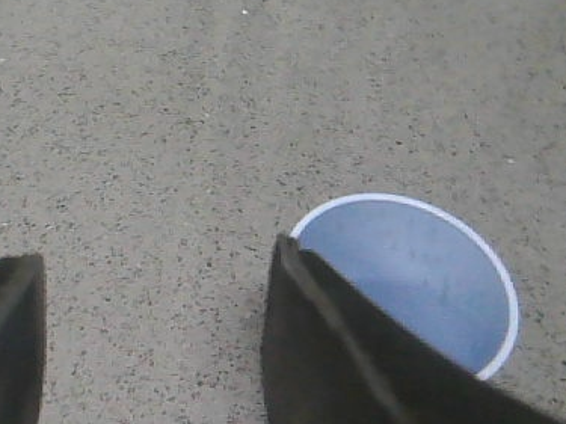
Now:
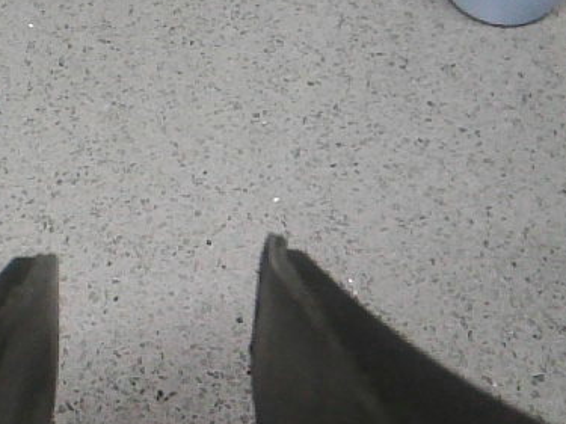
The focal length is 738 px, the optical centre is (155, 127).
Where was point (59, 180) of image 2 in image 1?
[201, 380]
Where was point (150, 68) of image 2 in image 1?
hidden
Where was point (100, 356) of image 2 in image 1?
out of view
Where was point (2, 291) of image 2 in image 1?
on the gripper
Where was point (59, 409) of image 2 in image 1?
out of view
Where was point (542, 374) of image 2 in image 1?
out of view
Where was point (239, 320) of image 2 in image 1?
out of view
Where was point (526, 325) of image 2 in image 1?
out of view
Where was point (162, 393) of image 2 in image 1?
out of view
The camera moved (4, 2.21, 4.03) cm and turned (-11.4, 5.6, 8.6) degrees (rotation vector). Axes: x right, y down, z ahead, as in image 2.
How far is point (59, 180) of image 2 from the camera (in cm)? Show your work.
Same point in image 1: (201, 380)
Lens distortion: small
With the camera's turn undone = (201, 380) rotated by (11.4, -5.6, -8.6) degrees = (153, 220)
Shift in x = 153 - 59 = 94 px
Pixels from centre = 153 - 155 = -2 px
Depth = (focal length · move right - pixels from centre · move ahead) / shift = (738 · 4 - (-2) · 4.03) / 94 = (2952 - (-8.06)) / 94 = 2960.06 / 94 = 31.5 cm
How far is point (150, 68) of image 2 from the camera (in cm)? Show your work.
Same point in image 1: hidden, so can't triangulate
Depth ≈ 34.7 cm
